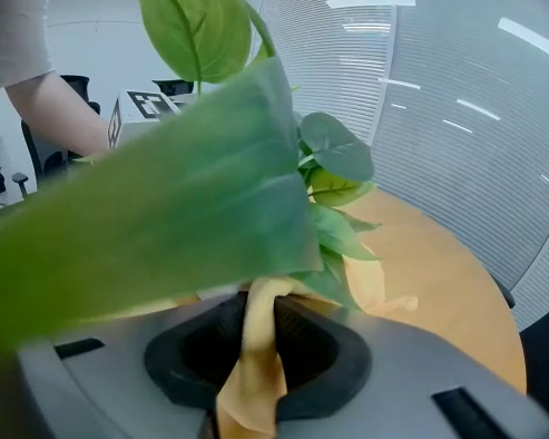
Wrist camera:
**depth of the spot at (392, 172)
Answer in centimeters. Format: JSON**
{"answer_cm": 75.9}

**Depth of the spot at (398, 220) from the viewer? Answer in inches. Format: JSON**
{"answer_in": 17.7}

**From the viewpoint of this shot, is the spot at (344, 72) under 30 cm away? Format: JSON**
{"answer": false}

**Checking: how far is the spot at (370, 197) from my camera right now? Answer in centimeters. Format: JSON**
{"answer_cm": 57.7}

